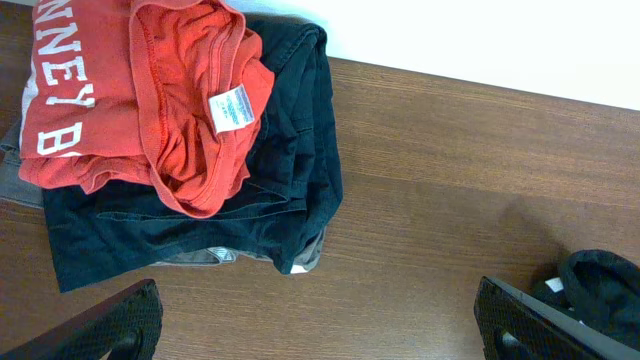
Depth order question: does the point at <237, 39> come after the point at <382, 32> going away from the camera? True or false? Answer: false
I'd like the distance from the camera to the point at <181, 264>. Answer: approximately 34.5 centimeters
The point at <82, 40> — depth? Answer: approximately 27.2 centimeters
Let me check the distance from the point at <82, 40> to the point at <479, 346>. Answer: approximately 51.6 centimeters
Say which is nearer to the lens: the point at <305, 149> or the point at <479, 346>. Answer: the point at <305, 149>
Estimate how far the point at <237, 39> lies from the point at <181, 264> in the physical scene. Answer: approximately 23.4 centimeters
